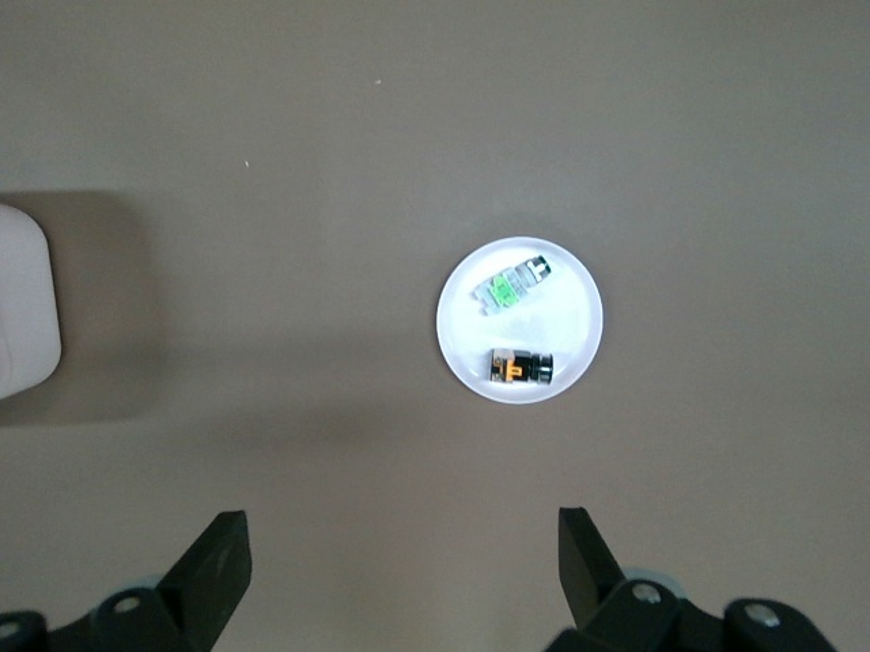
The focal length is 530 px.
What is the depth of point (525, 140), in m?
0.573
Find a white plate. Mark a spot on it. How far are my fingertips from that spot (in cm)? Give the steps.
Where the fingertips would meet: at (403, 519), depth ≈ 16.4 cm
White plate: at (558, 319), depth ≈ 59.4 cm
Ahead = object depth − fingertip depth = 59.4 − 16.4 = 43.0 cm
Right of the fingertips ≈ 14.6 cm
Down from the fingertips ≈ -6.9 cm
Total distance = √(ahead² + right² + down²) = √(43.0² + 14.6² + (-6.9)²) = 45.9 cm
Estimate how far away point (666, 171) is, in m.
0.581
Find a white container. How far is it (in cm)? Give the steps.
Location: (29, 309)
Edges: (30, 218), (30, 386)
Size in the image = 386 − 218 = 168 px
Actual size ≈ 17.5 cm
Distance = focal length × actual size ÷ size in the image = 530 × 17.5 ÷ 168 = 55.2 cm
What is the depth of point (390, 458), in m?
0.609
